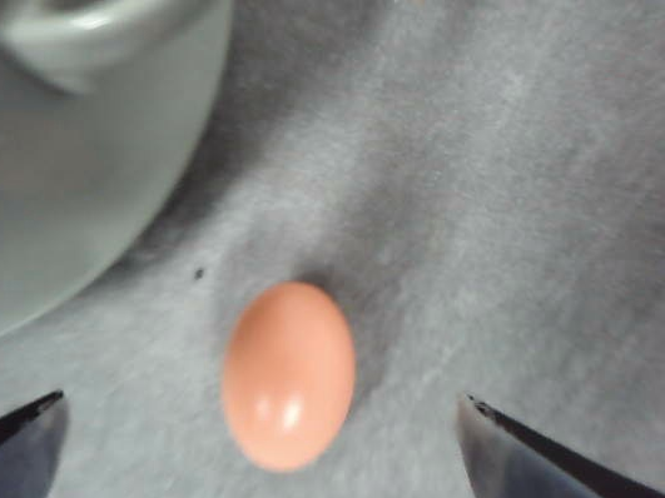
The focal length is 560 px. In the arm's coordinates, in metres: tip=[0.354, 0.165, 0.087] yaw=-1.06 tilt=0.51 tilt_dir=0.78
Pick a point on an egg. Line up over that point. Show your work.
Egg: at (288, 374)
Where the gripper would land: (290, 398)
Error right in the image ~ -0.001 m
Error up in the image ~ 0.007 m
Image right, in the arm's axes = (cos(yaw), sin(yaw)) = (cos(-1.06), sin(-1.06)) = (0.489, -0.872)
Image up, in the arm's axes = (-sin(yaw), cos(yaw)) = (0.872, 0.489)
Move = error right * image right + error up * image up = -0.001 * (0.489, -0.872) + 0.007 * (0.872, 0.489) = (0.006, 0.004) m
New position = tip + move = (0.354, 0.165) + (0.006, 0.004) = (0.360, 0.169) m
Distance to move = sqrt(0.006**2 + 0.004**2) = 0.007 m
Already lined up (within 0.02 m)? 0.007 < 0.02, so yes
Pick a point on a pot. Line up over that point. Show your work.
Pot: at (14, 163)
Where the gripper would land: (290, 398)
Error right in the image ~ -0.052 m
Error up in the image ~ 0.052 m
Image right, in the arm's axes = (cos(yaw), sin(yaw)) = (cos(-1.06), sin(-1.06)) = (0.489, -0.872)
Image up, in the arm's axes = (-sin(yaw), cos(yaw)) = (0.872, 0.489)
Move = error right * image right + error up * image up = -0.052 * (0.489, -0.872) + 0.052 * (0.872, 0.489) = (0.020, 0.071) m
New position = tip + move = (0.354, 0.165) + (0.020, 0.071) = (0.374, 0.236) m
Distance to move = sqrt(0.020**2 + 0.071**2) = 0.074 m
Already lined up (within 0.02 m)? 0.074 >= 0.02, so no
